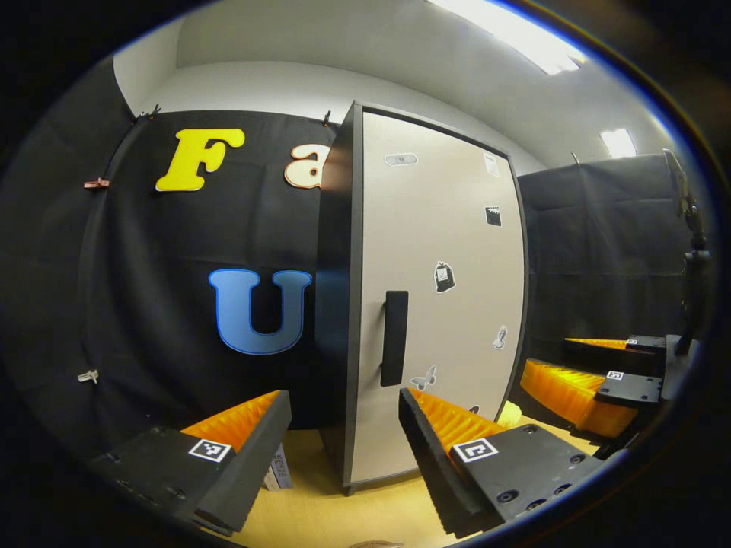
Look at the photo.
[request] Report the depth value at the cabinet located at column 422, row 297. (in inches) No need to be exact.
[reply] 14 in
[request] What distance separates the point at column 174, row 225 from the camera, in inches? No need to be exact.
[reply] 23 in
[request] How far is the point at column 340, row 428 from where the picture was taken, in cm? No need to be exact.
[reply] 33 cm
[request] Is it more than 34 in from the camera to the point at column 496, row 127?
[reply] yes
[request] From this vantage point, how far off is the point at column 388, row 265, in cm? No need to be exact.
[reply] 33 cm
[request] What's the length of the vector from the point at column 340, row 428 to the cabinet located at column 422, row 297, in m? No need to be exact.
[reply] 0.29 m
